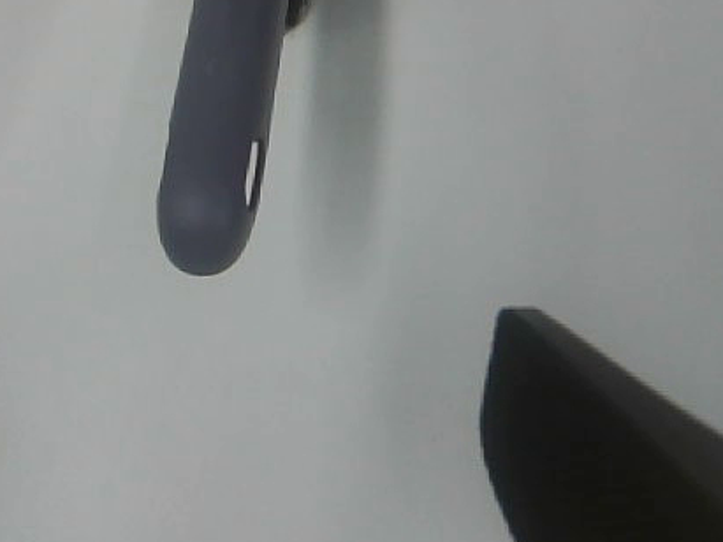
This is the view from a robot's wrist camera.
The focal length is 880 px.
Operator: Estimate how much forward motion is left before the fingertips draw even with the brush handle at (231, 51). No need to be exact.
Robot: 0.15 m
